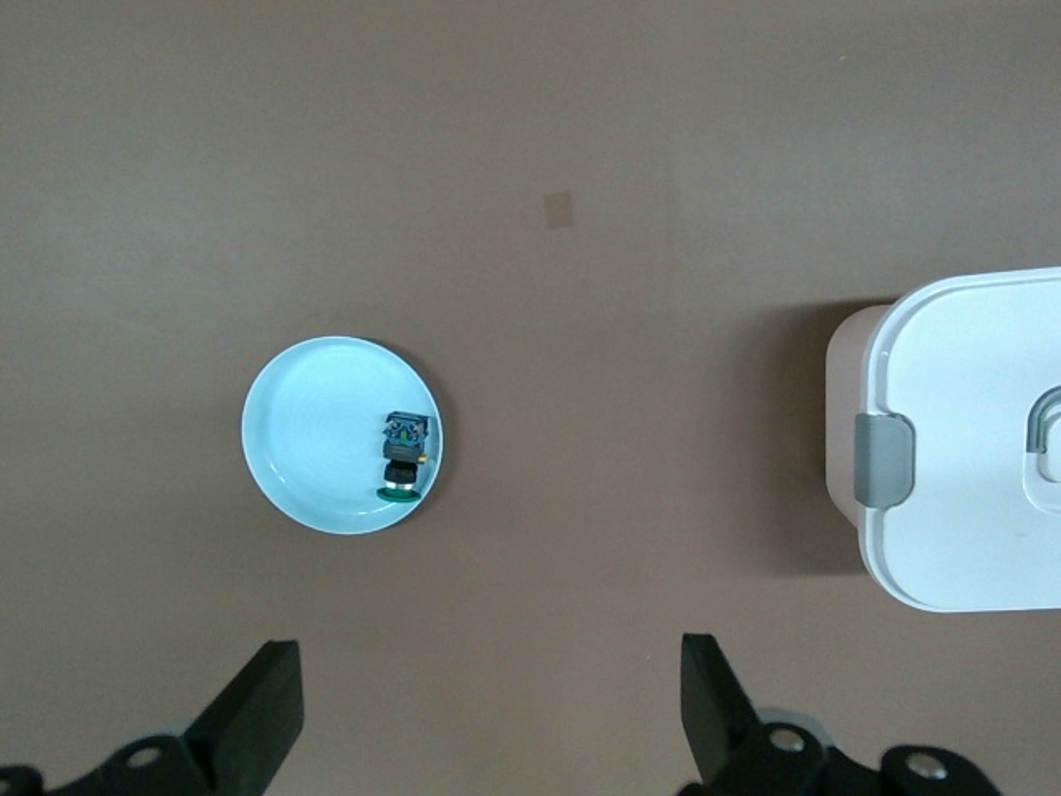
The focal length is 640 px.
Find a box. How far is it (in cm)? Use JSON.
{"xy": [962, 448], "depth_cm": 42.9}
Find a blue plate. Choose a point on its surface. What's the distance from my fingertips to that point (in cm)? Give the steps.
Where the fingertips would meet: at (495, 648), depth ≈ 16.4 cm
Blue plate: at (307, 431), depth ≈ 59.7 cm
Ahead = object depth − fingertip depth = 59.7 − 16.4 = 43.3 cm
Right of the fingertips ≈ -20.2 cm
Down from the fingertips ≈ -3.7 cm
Straight-line distance = √(ahead² + right² + down²) = √(43.3² + (-20.2)² + (-3.7)²) = 47.9 cm
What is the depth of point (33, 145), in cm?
56.4
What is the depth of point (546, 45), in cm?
53.8
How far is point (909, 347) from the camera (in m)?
0.42
